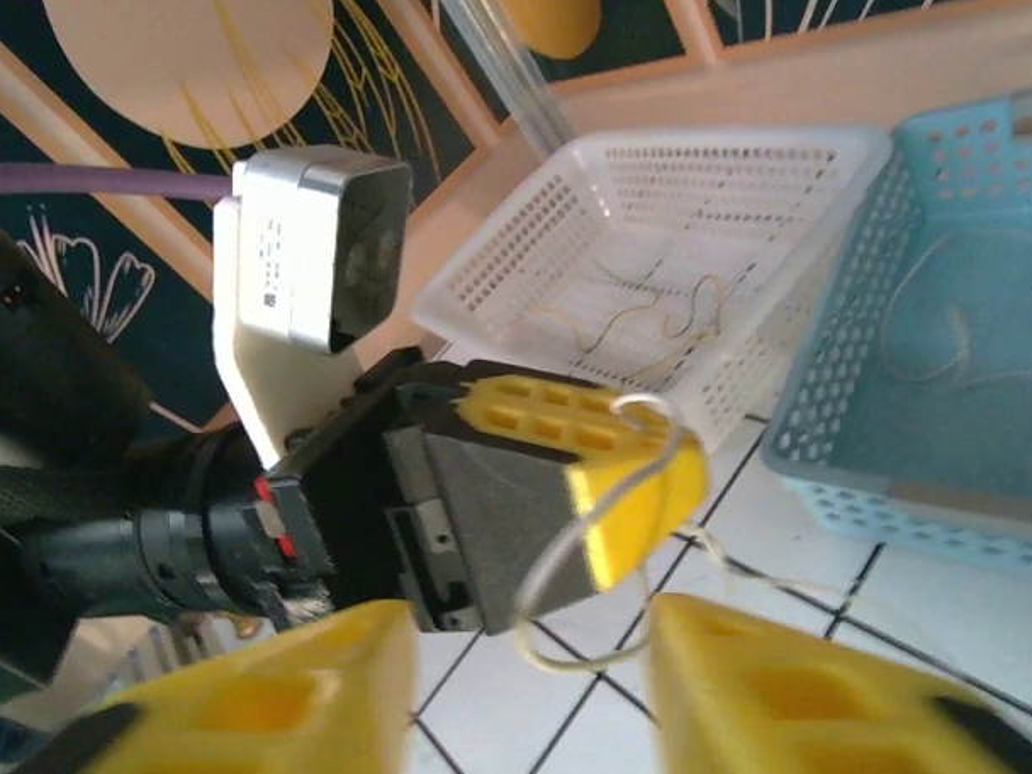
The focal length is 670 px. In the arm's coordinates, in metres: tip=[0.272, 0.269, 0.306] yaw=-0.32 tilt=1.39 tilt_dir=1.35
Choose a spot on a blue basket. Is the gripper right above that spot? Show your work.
Blue basket: pixel (912, 433)
Spot straight below the gripper: below the image
Offset right in the image ≈ 0.107 m
Offset up in the image ≈ 0.237 m
Image right, in the arm's axes = (cos(yaw), sin(yaw)) = (cos(-0.32), sin(-0.32)) = (0.949, -0.315)
Image up, in the arm's axes = (-sin(yaw), cos(yaw)) = (0.315, 0.949)
Move = offset right × image right + offset up × image up = 0.107 × (0.949, -0.315) + 0.237 × (0.315, 0.949) = (0.176, 0.191) m
Goal = tip + move = (0.272, 0.269) + (0.176, 0.191) = (0.448, 0.460) m
Length of the move = √(0.176² + 0.191²) = 0.260 m
Lined up (within 0.02 m)? 0.260 ≥ 0.02, so no
